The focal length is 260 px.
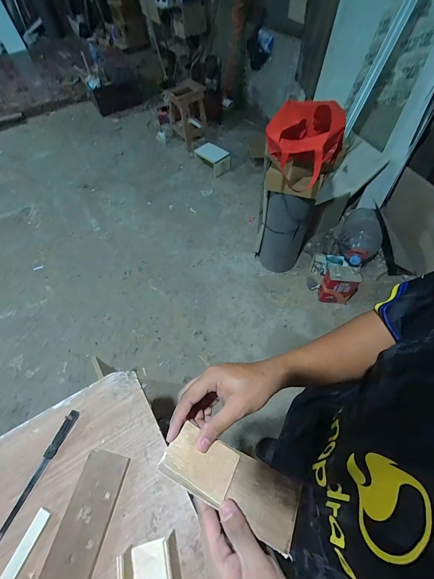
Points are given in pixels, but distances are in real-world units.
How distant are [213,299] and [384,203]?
1.268m

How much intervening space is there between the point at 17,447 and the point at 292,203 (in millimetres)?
1348

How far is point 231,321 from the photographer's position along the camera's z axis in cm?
158.1

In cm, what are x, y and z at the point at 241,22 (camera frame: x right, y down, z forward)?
(18.9, -206.7, 201.8)

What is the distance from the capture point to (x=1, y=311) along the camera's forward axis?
5.475 ft

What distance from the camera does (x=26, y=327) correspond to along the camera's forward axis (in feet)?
5.265

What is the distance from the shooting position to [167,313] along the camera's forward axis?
163.8 cm

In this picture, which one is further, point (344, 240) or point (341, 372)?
point (344, 240)

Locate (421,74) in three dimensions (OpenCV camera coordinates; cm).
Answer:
(118.8, -125.1, 152.0)

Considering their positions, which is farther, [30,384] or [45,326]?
[45,326]

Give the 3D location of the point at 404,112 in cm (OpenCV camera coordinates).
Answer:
(117.7, -111.4, 164.0)

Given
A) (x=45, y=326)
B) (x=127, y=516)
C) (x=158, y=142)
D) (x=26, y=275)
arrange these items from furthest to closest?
(x=158, y=142) > (x=26, y=275) > (x=45, y=326) > (x=127, y=516)

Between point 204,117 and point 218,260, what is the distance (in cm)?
148.2

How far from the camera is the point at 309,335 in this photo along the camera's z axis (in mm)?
1496

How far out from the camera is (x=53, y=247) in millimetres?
1940

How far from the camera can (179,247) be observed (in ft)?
6.139

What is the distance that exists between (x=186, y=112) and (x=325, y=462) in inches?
110.37

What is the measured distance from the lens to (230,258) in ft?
6.032

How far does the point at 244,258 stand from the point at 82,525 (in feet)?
5.204

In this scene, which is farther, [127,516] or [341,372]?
[127,516]

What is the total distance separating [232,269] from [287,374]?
148.0cm

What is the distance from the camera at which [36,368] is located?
1.481 meters

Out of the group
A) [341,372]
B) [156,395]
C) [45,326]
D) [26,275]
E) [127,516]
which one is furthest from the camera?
[26,275]
